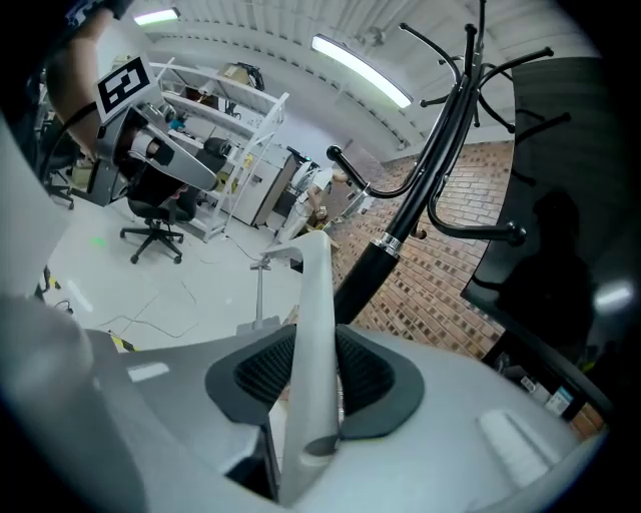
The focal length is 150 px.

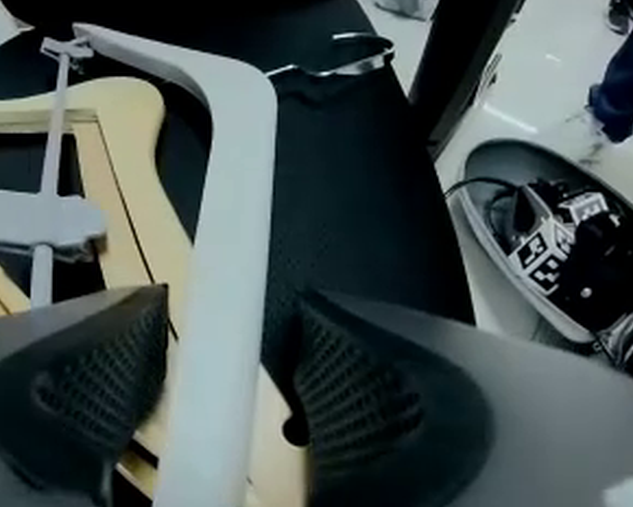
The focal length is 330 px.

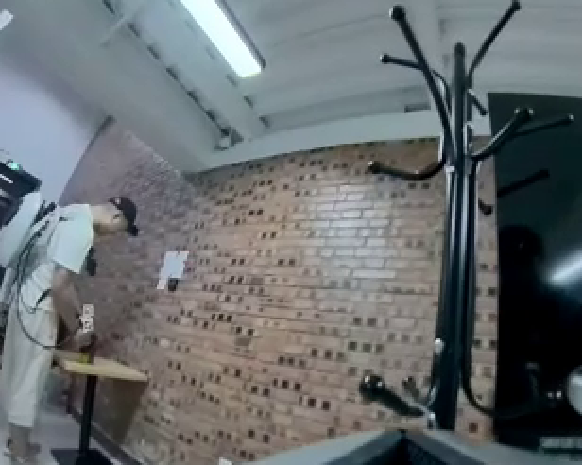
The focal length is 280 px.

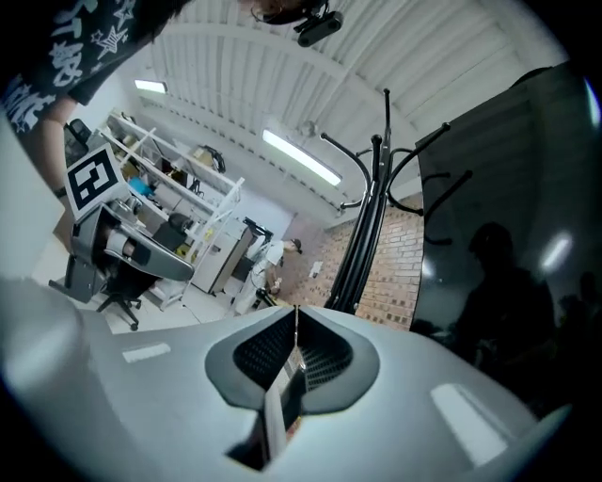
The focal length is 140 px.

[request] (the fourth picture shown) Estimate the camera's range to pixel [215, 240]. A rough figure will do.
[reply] Around 2810 millimetres
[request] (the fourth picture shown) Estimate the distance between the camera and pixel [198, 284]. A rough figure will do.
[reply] Around 2533 millimetres
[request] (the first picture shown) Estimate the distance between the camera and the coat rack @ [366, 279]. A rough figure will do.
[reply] Around 187 millimetres
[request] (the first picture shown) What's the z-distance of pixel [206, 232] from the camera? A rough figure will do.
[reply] Around 1533 millimetres
